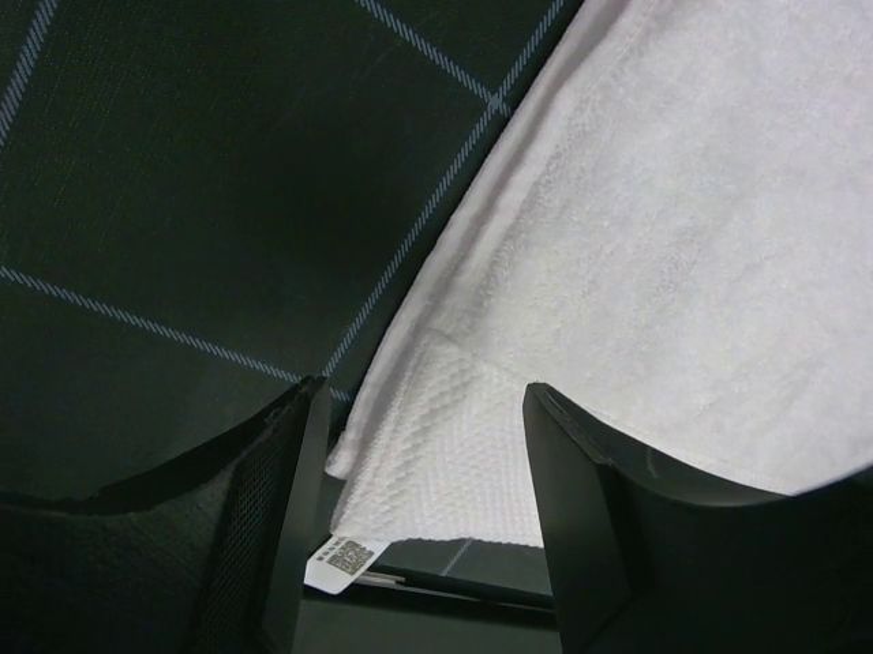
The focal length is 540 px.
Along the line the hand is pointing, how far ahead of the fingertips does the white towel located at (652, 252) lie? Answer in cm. 6.8
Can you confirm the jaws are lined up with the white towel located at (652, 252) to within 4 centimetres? no
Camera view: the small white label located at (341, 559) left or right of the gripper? left
